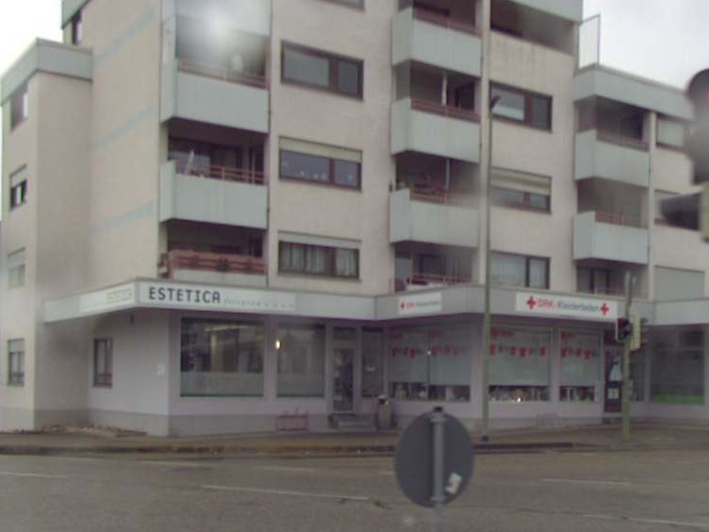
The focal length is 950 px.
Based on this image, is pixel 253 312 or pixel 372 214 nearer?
pixel 253 312

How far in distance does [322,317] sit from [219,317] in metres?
2.91

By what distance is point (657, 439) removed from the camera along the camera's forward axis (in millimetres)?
23619

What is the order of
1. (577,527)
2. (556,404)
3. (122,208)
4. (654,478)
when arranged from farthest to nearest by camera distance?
1. (122,208)
2. (556,404)
3. (654,478)
4. (577,527)

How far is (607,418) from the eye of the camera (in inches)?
1150

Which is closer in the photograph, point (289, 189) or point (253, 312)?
point (253, 312)

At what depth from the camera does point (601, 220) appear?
35877 millimetres

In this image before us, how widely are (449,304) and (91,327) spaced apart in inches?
523

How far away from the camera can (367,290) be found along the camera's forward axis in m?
30.0

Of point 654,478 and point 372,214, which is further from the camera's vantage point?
point 372,214

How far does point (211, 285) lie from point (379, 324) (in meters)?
6.76

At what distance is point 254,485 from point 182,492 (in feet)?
4.37

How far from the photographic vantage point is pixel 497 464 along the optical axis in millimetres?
18123

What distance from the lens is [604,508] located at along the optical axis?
10.6 meters

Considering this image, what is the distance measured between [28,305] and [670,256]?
22.8 metres

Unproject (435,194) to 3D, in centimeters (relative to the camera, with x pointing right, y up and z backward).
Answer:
(260, 219, -3060)

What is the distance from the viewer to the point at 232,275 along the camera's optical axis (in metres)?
27.6

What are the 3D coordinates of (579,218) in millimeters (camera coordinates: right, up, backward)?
(7940, 1601, -33423)

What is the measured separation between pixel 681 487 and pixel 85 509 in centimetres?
790

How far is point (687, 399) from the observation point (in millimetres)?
28933

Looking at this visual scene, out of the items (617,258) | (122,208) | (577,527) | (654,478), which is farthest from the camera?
(617,258)

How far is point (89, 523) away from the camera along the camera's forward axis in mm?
10160

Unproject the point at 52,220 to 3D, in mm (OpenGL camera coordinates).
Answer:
(-9906, 1398, -32179)
